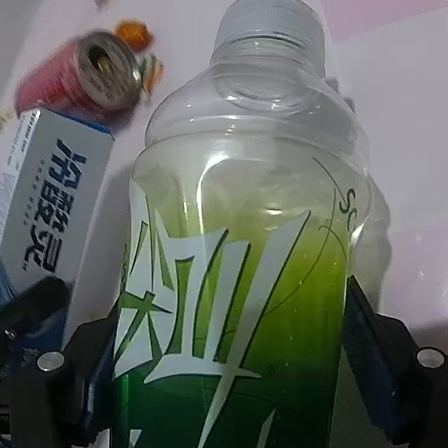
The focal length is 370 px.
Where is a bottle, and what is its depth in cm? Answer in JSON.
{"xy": [249, 189], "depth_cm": 8.2}
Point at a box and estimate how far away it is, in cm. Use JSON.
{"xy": [53, 167], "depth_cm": 16.8}
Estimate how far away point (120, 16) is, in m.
0.335
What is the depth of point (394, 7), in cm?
16.4
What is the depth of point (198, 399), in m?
0.067
